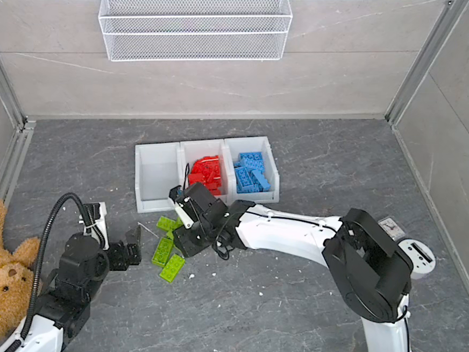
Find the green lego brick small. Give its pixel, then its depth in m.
(171, 272), 0.908 m
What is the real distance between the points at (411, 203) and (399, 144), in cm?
26.3
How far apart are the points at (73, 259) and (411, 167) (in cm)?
102.4
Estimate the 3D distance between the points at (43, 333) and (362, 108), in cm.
110.6
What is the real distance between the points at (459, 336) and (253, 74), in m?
0.795
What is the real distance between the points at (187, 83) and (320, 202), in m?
0.508
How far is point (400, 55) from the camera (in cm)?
110.6
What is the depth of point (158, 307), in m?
0.866
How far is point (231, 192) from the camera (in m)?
0.997
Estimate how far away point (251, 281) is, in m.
0.901
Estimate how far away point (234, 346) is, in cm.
81.3
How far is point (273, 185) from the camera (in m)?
1.015
